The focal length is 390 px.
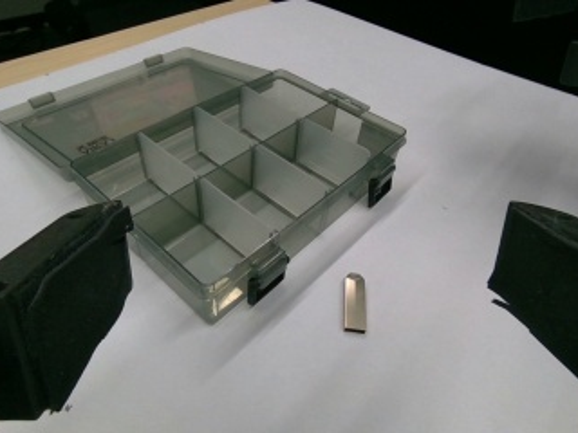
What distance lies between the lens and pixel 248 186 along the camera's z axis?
11.27 inches

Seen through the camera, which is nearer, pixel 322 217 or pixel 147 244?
pixel 147 244

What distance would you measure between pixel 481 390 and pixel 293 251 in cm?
12.6

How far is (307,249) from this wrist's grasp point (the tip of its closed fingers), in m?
0.147

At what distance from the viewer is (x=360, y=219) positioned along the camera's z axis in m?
0.282

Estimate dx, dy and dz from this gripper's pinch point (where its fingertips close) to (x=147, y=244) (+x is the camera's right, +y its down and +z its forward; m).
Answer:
(-0.083, 0.013, 0.093)

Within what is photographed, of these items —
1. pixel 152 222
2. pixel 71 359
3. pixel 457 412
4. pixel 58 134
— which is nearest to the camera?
pixel 71 359

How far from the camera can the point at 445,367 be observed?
0.686ft

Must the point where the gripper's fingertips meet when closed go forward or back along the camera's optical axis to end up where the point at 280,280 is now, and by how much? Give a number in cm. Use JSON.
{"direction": "forward", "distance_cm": 12.0}

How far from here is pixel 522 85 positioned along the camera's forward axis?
0.458 meters

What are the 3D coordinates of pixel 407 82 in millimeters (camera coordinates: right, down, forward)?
(132, -150, 437)

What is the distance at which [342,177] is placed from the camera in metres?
0.293

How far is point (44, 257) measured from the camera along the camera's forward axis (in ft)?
0.213

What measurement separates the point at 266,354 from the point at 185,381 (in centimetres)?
4.3

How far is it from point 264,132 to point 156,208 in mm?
135

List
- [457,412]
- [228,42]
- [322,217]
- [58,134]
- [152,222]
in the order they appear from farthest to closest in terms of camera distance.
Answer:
[228,42], [58,134], [322,217], [152,222], [457,412]

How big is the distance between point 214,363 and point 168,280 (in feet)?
0.184

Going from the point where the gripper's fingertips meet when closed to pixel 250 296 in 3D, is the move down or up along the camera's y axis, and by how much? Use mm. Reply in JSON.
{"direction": "down", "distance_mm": 42}

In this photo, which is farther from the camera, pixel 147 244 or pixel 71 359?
pixel 147 244

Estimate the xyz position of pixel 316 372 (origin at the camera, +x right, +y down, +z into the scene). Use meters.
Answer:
(0.014, 0.080, 0.202)

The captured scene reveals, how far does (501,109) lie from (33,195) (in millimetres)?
437

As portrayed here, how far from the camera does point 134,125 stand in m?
0.330

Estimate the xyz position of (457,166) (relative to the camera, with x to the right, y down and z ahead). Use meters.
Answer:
(0.145, -0.043, 0.335)

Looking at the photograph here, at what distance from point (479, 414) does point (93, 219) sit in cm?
20.2

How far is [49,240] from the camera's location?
0.071m

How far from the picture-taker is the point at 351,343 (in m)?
0.214

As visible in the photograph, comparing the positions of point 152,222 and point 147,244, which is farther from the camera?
point 152,222
